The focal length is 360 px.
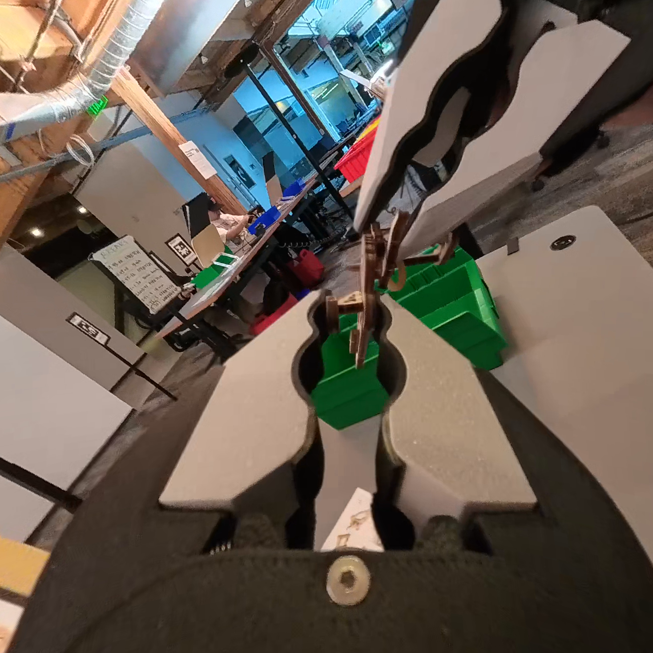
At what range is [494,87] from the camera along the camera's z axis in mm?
154

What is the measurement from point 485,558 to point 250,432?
4.9 cm

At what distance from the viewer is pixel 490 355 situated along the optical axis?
0.418 metres

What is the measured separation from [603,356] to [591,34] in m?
0.329

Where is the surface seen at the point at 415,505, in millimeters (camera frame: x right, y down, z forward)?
(18, 35, 68)

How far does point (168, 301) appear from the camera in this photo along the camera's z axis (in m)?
1.719

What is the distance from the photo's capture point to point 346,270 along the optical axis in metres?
3.404

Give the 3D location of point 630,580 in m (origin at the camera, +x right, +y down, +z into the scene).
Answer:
(0.045, 0.038, 0.049)

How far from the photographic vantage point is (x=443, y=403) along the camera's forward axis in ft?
0.264

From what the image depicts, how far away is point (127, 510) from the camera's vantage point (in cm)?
6.3

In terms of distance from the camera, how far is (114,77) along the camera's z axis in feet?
12.416

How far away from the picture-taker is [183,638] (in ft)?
0.147

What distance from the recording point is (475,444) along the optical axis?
0.070 meters

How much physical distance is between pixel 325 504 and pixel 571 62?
18.59 inches

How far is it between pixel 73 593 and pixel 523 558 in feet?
0.218

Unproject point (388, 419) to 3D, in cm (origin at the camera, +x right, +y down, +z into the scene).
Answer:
(1.4, 2.1, 7.7)
